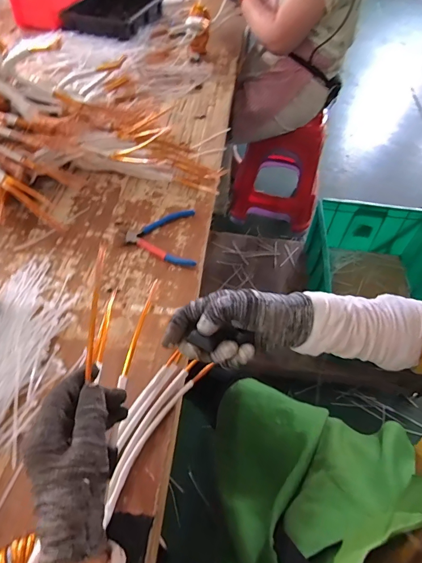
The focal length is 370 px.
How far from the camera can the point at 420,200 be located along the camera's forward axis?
2140 mm

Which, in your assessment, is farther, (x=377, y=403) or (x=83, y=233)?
(x=377, y=403)

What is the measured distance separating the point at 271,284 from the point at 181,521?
2.719 feet

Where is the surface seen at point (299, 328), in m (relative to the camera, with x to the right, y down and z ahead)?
(0.092, 0.049, 0.384)

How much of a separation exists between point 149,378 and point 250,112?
1.116 m

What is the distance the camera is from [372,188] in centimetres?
217.6

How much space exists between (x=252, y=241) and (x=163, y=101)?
2.174 ft

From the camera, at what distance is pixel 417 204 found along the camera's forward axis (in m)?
2.138

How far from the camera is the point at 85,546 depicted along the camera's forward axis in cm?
25.7

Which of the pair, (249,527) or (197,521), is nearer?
(249,527)

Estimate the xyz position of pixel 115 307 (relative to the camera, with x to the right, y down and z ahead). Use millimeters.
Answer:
(-145, 40, 558)

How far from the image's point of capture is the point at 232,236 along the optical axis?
1477 mm

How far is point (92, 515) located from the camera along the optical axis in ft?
0.880

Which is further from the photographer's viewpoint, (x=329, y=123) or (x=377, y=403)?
(x=329, y=123)

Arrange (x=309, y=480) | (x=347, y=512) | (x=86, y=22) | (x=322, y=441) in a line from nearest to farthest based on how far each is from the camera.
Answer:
(x=347, y=512) → (x=309, y=480) → (x=322, y=441) → (x=86, y=22)

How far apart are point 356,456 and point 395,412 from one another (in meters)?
0.768

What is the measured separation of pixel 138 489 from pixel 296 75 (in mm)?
1270

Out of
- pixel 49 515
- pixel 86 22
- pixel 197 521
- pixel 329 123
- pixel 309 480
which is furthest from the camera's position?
pixel 329 123

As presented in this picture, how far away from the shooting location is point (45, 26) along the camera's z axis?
1257 mm

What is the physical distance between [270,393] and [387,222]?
918 millimetres

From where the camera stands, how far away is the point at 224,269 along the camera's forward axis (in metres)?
1.382

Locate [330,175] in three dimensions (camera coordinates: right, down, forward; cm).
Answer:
(68.8, -61.0, 210.4)

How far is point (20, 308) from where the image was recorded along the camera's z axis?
531 millimetres
